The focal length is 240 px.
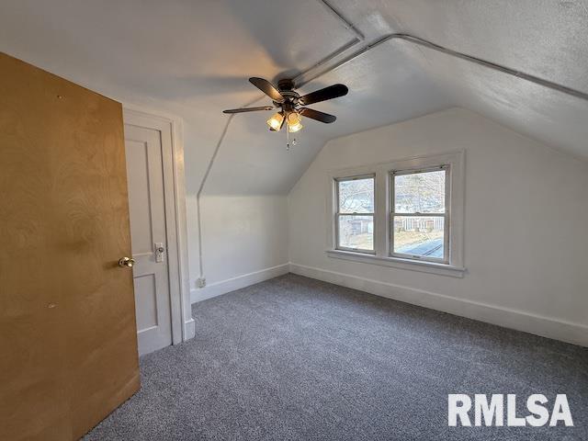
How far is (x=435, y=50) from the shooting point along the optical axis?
1396 mm

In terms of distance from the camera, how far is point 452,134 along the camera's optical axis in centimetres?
268

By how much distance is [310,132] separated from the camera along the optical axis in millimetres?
3340

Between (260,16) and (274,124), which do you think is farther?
(274,124)

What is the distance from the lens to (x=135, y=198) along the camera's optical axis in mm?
2000

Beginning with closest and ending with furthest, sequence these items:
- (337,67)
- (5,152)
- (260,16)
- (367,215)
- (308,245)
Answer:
1. (5,152)
2. (260,16)
3. (337,67)
4. (367,215)
5. (308,245)

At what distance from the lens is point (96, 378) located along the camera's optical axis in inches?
56.1

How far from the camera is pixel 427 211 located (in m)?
2.97

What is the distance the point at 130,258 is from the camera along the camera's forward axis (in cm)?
161

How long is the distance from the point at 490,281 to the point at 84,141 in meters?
3.66

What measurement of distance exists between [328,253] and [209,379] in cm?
256

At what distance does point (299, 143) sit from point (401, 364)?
9.37 ft

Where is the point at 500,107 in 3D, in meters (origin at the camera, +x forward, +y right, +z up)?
(1.85, 1.60, 0.88)

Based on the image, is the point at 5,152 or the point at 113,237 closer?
the point at 5,152

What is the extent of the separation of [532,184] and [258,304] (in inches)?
126

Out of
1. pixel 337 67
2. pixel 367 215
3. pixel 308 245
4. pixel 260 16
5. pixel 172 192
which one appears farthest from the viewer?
pixel 308 245

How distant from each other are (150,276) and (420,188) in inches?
124

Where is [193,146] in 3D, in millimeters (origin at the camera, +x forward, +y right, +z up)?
(2674, -1128, 829)

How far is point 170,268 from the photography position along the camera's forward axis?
2.21 m

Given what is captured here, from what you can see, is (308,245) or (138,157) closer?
(138,157)

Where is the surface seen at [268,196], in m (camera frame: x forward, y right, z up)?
(4.17, -0.44, 0.43)

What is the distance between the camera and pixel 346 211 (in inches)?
150

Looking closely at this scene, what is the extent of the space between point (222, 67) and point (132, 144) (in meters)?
0.97
